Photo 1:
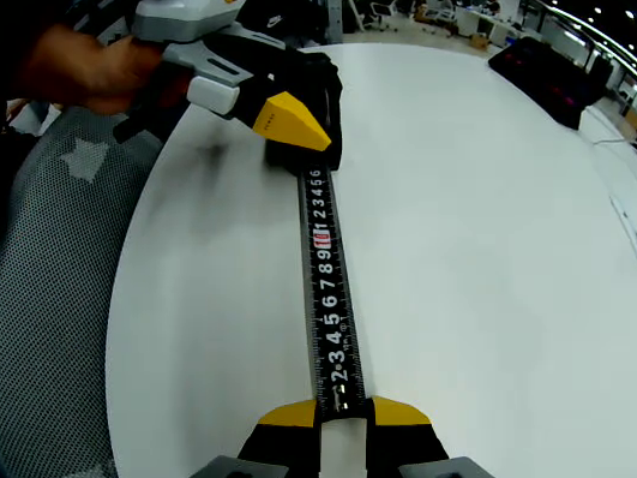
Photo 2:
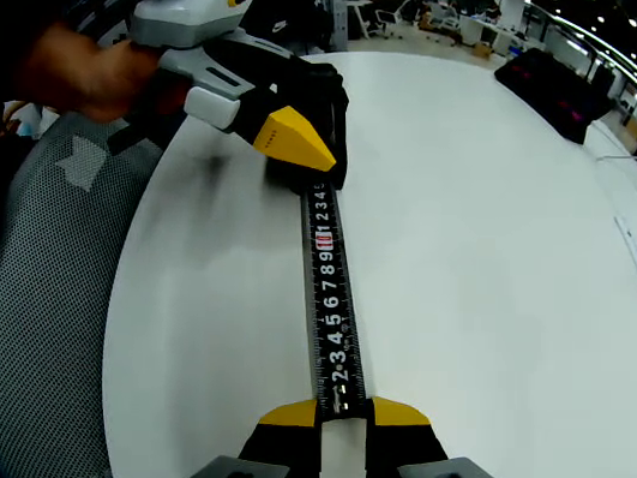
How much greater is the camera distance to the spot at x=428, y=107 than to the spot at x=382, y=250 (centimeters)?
10.0

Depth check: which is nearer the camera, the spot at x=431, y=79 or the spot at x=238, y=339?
spot at x=238, y=339

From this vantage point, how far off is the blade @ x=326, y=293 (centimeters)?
12.5

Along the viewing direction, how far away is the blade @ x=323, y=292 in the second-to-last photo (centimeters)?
12.5

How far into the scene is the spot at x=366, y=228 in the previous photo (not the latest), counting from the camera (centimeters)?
16.3

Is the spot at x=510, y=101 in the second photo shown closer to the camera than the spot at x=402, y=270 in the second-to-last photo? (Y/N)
N

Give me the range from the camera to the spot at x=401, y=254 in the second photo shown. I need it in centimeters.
15.3

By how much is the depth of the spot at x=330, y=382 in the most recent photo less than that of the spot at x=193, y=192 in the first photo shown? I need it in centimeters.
11.3

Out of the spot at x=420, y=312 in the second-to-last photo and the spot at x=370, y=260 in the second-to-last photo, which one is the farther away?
spot at x=370, y=260 in the second-to-last photo

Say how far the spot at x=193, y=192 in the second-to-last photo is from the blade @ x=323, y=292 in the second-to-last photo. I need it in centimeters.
16.5

